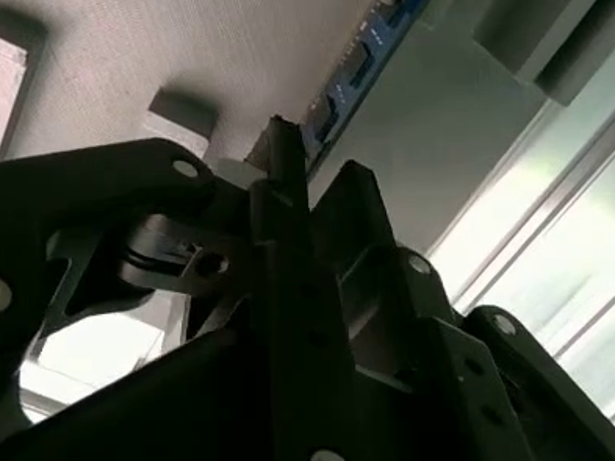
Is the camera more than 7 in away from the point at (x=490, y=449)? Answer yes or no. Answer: No.
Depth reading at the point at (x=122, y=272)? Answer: Approximately 4.1 in.
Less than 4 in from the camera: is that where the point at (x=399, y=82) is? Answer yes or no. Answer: No.
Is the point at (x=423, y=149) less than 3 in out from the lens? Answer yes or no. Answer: No.
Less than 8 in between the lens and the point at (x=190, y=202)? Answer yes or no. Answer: Yes.
